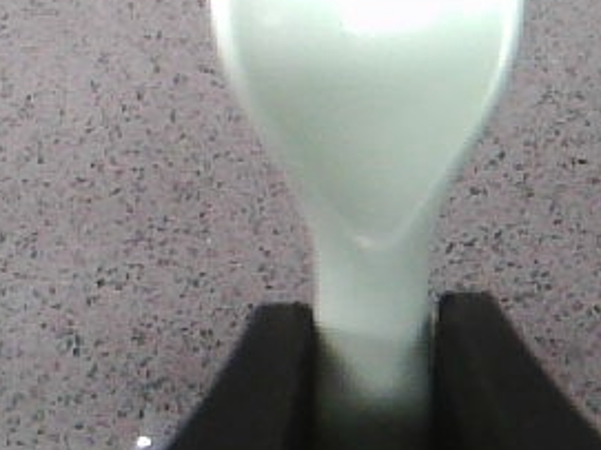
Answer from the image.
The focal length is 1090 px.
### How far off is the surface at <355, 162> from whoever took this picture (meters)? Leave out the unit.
0.112

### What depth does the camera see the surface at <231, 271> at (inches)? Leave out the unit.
14.0

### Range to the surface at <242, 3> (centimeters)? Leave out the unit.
10.9

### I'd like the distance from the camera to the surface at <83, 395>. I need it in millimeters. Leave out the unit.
349

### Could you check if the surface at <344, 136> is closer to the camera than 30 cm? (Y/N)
Y

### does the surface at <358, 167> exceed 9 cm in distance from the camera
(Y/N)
Y

